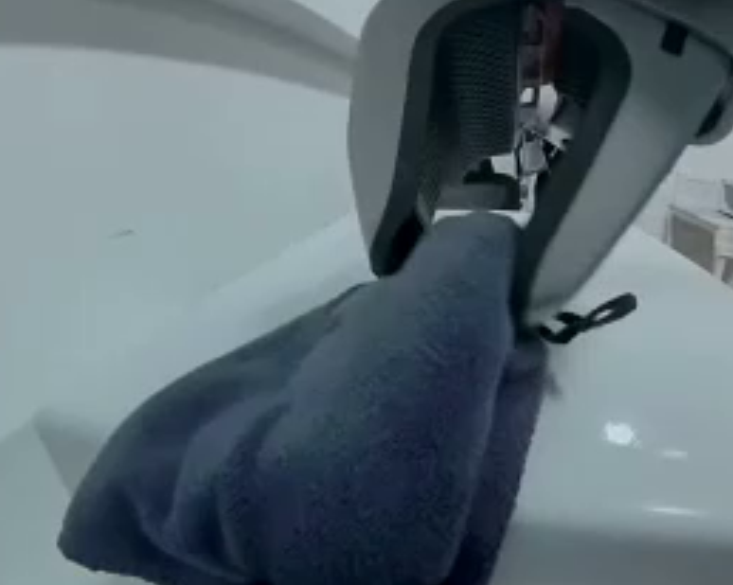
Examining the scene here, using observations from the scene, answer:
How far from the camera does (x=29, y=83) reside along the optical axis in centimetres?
53.0

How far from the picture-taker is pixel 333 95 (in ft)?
5.269

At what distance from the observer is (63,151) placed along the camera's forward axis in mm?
598

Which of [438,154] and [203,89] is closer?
[438,154]

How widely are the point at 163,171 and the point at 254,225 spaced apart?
1.143 ft

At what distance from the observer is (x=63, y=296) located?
60.2 centimetres

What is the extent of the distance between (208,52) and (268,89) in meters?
0.267

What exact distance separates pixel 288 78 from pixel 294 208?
405mm

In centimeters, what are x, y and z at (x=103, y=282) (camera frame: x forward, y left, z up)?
(68.1, 45.9, 3.3)

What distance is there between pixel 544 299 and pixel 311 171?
1431 mm

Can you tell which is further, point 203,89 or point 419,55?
point 203,89

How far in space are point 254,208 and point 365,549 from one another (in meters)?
1.144

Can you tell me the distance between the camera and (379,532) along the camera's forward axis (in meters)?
0.076

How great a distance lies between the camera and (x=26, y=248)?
540mm

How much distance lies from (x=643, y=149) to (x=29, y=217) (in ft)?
2.391

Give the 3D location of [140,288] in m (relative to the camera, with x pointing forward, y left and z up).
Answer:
(0.764, 0.432, 0.021)

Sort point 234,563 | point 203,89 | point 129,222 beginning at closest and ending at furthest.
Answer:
point 234,563
point 129,222
point 203,89

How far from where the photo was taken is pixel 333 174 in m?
1.646

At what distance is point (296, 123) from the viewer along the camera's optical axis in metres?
1.352

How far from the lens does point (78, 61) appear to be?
609mm

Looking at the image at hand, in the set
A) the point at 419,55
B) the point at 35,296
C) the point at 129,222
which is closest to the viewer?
the point at 419,55

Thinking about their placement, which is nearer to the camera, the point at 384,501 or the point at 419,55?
the point at 384,501

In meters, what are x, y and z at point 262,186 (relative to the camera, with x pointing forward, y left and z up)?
(1.175, 0.280, 0.301)
